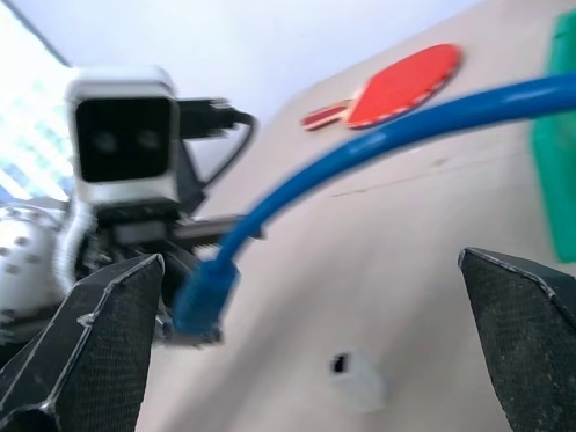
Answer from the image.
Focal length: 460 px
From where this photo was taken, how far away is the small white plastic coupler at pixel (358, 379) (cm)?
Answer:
I'd estimate 23.9 cm.
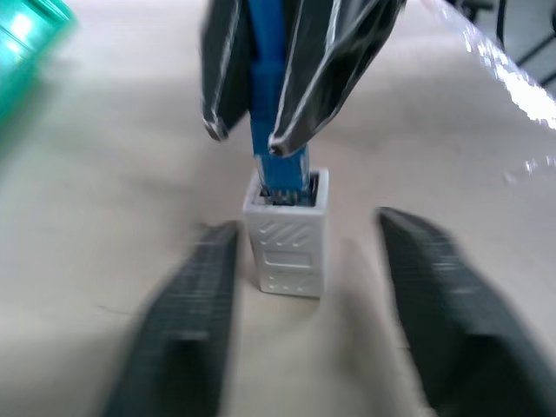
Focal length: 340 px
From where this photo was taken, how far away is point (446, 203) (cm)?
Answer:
I'd estimate 12.5 cm.
